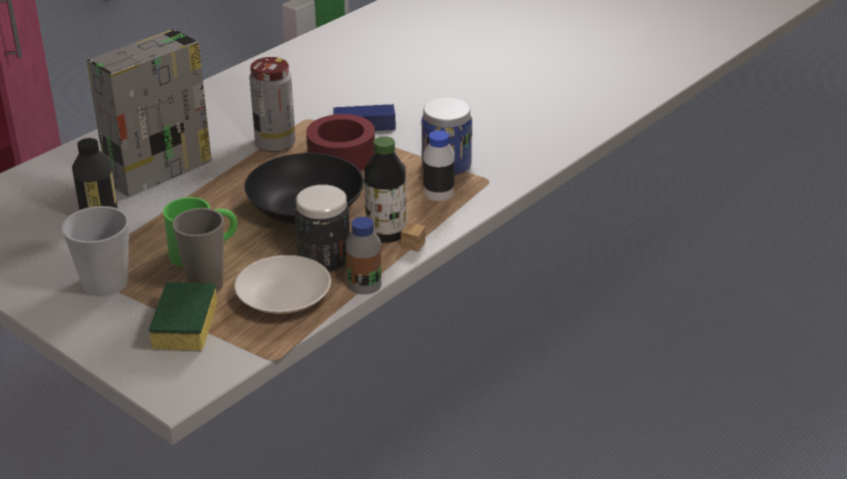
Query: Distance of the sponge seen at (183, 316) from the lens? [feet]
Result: 5.8 ft.
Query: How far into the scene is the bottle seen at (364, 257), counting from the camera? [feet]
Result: 6.0 ft.
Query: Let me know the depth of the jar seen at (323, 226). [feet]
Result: 6.1 ft.
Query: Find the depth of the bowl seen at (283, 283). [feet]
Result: 6.1 ft.
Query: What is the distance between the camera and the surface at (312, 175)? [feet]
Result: 6.9 ft.
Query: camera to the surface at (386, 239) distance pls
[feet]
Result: 6.4 ft.
